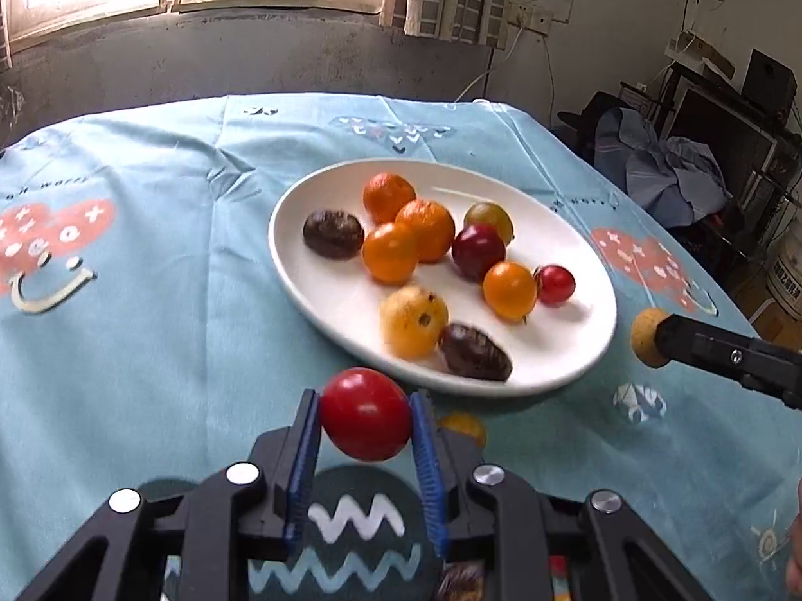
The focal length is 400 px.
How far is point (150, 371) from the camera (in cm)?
19.4
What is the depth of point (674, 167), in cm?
84.8
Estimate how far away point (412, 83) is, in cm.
101.9
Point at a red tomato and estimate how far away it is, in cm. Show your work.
Position in the image: (365, 412)
Edge pixels: (330, 380), (400, 450)
Size in pixels = sqrt((400 - 330)^2 + (450 - 380)^2) = 99 px
True size: about 3.0 cm
Distance from the camera = focal length * true size / size in pixels = 400 * 3.0 / 99 = 12.1 cm
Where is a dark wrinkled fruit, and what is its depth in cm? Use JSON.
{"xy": [333, 235], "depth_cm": 26.6}
